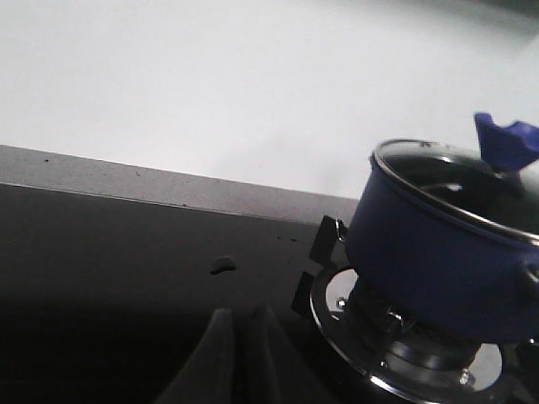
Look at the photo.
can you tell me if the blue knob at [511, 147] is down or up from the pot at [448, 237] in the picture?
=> up
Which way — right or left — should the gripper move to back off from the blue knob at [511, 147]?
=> left
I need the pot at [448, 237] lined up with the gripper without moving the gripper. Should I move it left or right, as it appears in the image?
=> left
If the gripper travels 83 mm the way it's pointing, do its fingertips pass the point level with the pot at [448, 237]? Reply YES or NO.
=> NO
